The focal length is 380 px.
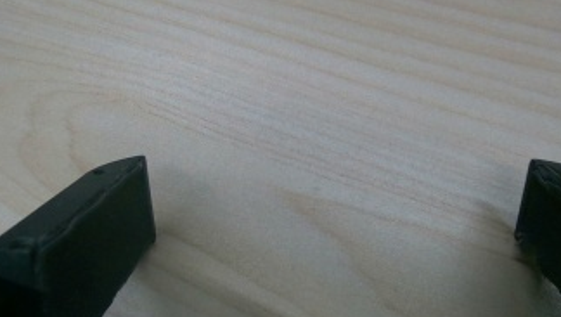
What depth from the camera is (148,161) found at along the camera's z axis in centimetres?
11.2

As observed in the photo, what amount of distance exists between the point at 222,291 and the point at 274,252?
0.053 feet

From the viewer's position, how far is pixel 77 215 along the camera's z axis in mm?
63

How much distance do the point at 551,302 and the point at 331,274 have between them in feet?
0.181

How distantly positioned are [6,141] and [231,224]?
0.247 ft

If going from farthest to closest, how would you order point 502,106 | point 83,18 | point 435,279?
point 83,18, point 502,106, point 435,279

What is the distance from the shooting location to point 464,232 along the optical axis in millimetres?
99

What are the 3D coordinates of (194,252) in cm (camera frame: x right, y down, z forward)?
(-2.2, 2.4, 10.1)

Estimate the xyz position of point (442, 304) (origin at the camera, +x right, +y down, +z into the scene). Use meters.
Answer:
(0.040, 0.036, 0.092)

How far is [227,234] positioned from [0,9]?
0.123 metres

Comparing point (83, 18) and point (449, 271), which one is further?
point (83, 18)

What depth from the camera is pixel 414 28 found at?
0.423ft

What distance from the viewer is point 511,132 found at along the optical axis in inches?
4.36

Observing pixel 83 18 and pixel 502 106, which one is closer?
pixel 502 106

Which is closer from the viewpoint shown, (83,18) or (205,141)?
(205,141)

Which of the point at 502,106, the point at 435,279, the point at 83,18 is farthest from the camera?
the point at 83,18

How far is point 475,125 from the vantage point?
0.368 ft

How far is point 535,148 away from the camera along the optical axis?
0.108 meters

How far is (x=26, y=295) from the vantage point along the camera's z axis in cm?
5.6

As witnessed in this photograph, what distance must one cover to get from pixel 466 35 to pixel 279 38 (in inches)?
2.58

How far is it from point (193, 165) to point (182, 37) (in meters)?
0.050

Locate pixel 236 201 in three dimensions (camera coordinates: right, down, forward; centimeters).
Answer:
(-1.2, 1.2, 10.4)

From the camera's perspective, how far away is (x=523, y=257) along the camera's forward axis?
0.096 meters
